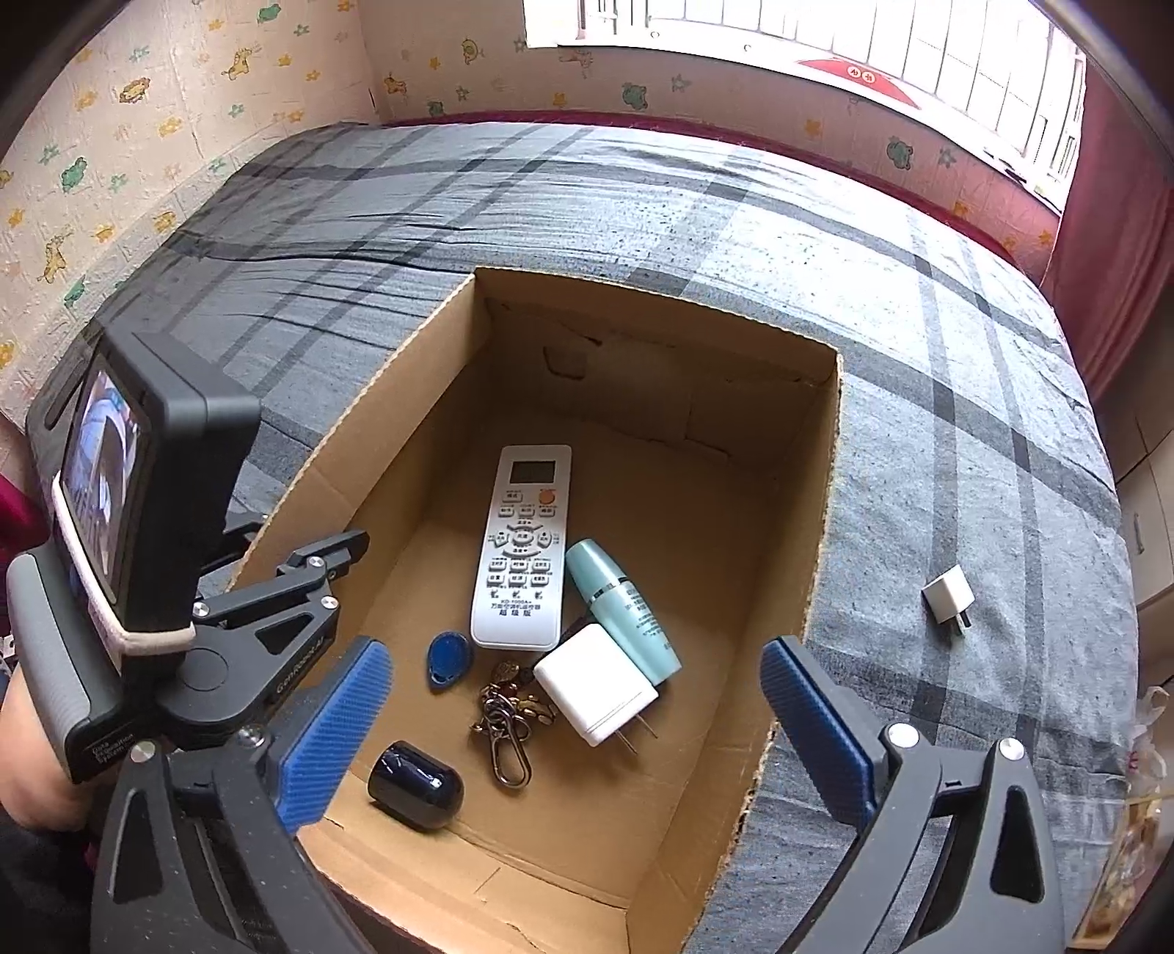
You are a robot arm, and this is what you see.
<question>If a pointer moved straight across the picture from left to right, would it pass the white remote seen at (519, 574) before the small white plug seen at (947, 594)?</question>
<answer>Yes</answer>
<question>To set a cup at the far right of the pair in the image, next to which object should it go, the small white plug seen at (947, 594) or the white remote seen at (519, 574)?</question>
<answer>The small white plug</answer>
